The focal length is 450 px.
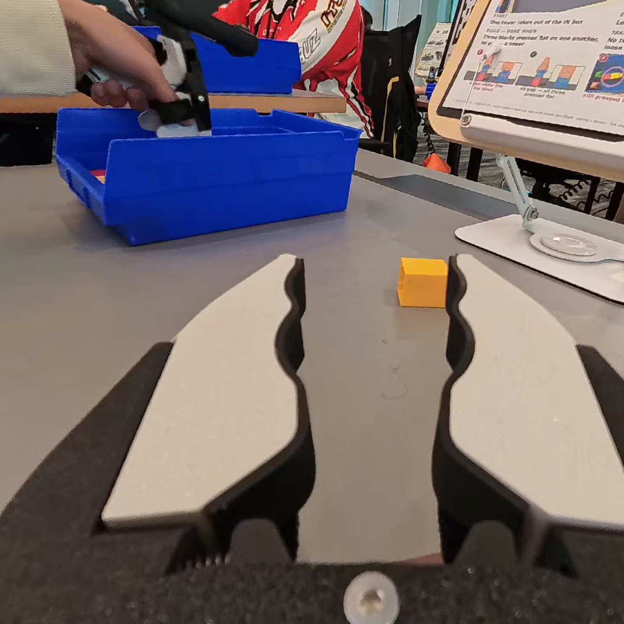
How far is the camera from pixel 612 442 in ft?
0.216

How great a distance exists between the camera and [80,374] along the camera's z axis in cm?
29.0

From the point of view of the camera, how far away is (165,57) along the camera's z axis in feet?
1.707

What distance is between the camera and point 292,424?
0.251ft

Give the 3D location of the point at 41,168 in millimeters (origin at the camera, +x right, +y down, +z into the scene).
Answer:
(-380, -210, 710)

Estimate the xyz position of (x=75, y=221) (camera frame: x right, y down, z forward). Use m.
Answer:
(-0.246, -0.099, 0.524)

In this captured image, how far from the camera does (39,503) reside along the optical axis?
70 millimetres

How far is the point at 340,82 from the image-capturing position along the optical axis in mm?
1387

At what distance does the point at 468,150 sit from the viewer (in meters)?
4.121

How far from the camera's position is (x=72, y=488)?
0.235 ft

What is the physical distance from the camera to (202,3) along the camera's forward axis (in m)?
3.829

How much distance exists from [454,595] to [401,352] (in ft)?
0.865

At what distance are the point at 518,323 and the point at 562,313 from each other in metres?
0.313

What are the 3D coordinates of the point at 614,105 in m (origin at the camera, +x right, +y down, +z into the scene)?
(0.258, -0.174, 0.336)
